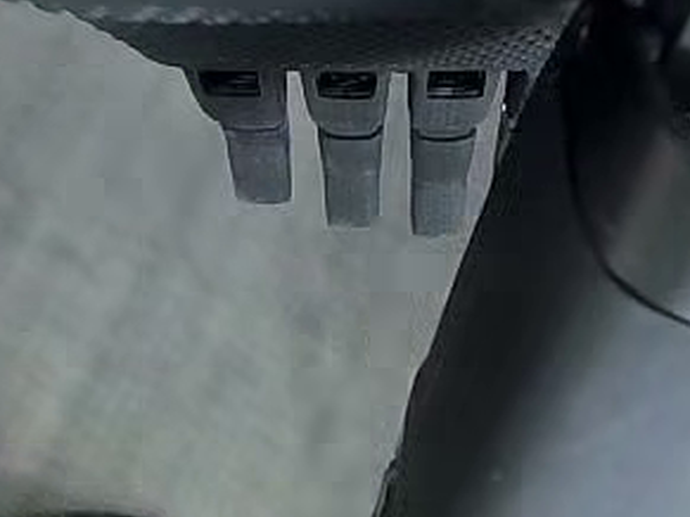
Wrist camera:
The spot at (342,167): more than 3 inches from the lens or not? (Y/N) Y
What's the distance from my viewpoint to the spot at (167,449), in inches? Roughly 24.4 inches
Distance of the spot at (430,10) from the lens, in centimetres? Roughly 6.4 centimetres
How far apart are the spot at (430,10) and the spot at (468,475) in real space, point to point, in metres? Roughly 0.045 metres
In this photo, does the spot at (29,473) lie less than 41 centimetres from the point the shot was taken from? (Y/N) N
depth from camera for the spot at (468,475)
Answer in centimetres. Roughly 7.1 centimetres
